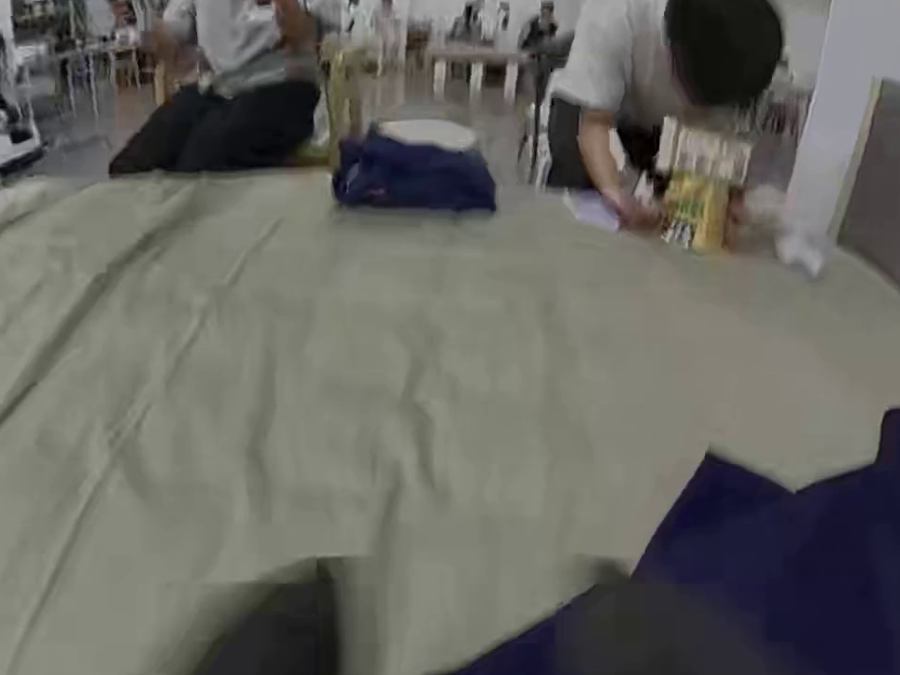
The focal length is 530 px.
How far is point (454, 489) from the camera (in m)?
0.369
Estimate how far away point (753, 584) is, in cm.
29.4
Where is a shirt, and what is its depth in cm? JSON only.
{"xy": [214, 13], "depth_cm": 109.7}
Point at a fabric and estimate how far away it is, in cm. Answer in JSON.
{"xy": [95, 406], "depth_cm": 39.3}
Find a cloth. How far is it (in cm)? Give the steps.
Pixel: (382, 173)
Endpoints: (337, 167), (491, 177)
Size in the image = √((491 - 337)² + (177 - 167)²) = 154 px
Real size ≈ 24.9 cm
Distance = focal length × real size / size in the image = 530 × 24.9 / 154 = 85.7 cm
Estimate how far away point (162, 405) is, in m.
0.405
